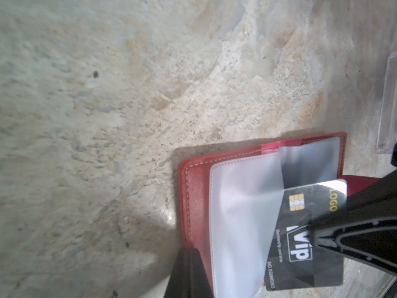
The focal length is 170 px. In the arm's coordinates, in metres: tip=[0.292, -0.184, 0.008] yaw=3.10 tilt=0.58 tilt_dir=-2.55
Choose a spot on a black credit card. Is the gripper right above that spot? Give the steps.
Black credit card: at (302, 241)
Where the gripper would land: (186, 256)
Error right in the picture ≈ 0.087 m
Error up in the picture ≈ -0.011 m (measured parallel to the ground, though from here the point appears above the landing spot)
Picture right, in the arm's axes = (cos(yaw), sin(yaw)) = (cos(3.10), sin(3.10)) = (-0.999, 0.042)
Picture up, in the arm's axes = (-sin(yaw), cos(yaw)) = (-0.042, -0.999)
Move = error right × picture right + error up × picture up = 0.087 × (-0.999, 0.042) + (-0.011) × (-0.042, -0.999) = (-0.086, 0.015) m
Target = tip + move = (0.292, -0.184) + (-0.086, 0.015) = (0.206, -0.169) m
Length of the move = √((-0.086)² + 0.015²) = 0.087 m
Lined up (within 0.02 m)? 0.087 ≥ 0.02, so no
